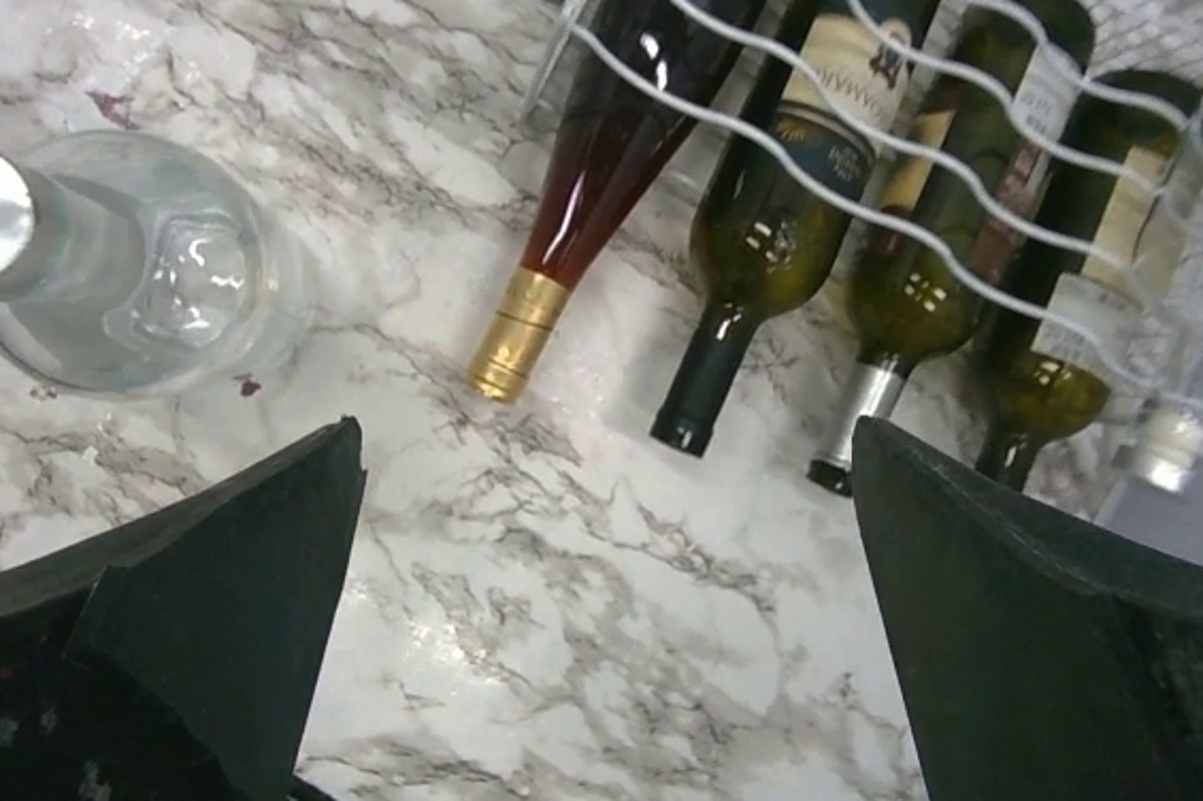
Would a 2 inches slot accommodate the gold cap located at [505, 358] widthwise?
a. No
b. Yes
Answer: b. Yes
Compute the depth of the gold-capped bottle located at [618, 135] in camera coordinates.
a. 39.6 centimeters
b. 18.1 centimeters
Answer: a. 39.6 centimeters
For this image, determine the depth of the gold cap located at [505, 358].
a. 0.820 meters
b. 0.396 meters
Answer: b. 0.396 meters
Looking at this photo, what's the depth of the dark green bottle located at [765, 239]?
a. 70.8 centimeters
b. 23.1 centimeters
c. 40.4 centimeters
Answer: c. 40.4 centimeters
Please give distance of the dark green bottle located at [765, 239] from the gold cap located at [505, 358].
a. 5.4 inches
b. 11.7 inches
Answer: a. 5.4 inches
